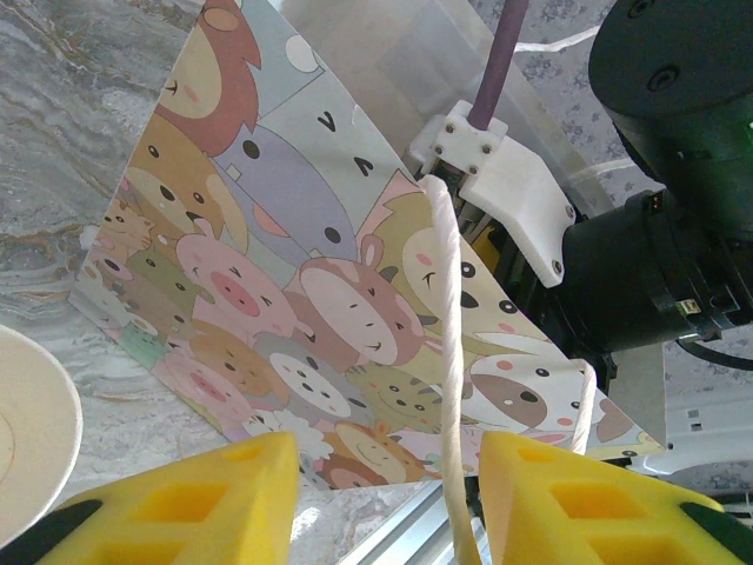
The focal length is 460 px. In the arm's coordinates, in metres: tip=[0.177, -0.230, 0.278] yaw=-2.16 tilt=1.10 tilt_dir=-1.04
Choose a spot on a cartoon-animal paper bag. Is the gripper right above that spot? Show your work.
Cartoon-animal paper bag: at (260, 265)
Going straight down, the gripper lands at: (105, 499)
Error right in the picture: about 0.000 m
Error up in the picture: about 0.078 m
Picture right, in the arm's axes = (cos(yaw), sin(yaw)) = (cos(-2.16), sin(-2.16)) = (-0.556, -0.831)
Picture up, in the arm's axes = (-sin(yaw), cos(yaw)) = (0.831, -0.556)
Move = error right * picture right + error up * picture up = 0.000 * (-0.556, -0.831) + 0.078 * (0.831, -0.556) = (0.065, -0.043) m
Goal = tip + move = (0.177, -0.230) + (0.065, -0.043) = (0.242, -0.273) m
Distance to move = sqrt(0.065^2 + (-0.043)^2) = 0.078 m
Lined up (within 0.02 m)? 0.078 >= 0.02, so no
